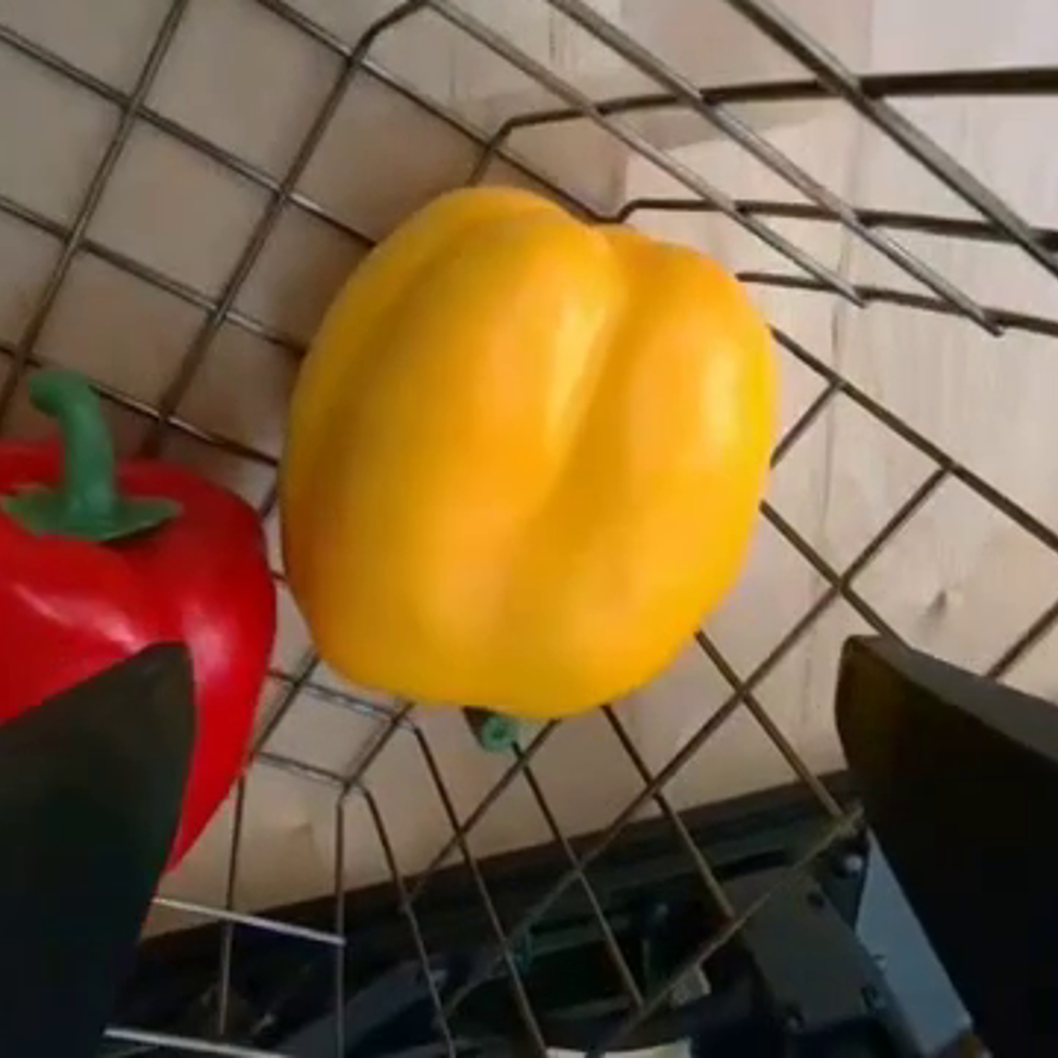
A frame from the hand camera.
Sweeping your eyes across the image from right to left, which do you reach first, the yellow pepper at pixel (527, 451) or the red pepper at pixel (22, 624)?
the yellow pepper
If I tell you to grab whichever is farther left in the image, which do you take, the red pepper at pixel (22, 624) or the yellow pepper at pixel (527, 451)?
the red pepper
